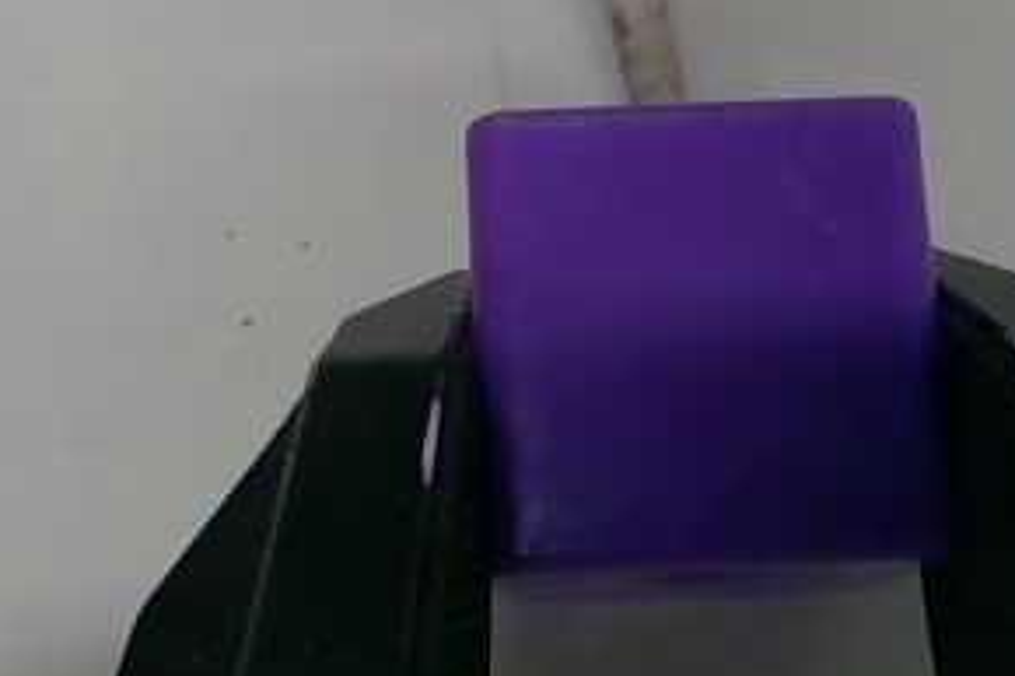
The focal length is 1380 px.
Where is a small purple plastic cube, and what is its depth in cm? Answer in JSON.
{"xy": [701, 327], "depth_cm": 7.9}
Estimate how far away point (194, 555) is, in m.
0.066
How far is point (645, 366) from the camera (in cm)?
7.9
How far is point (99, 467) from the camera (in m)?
0.104
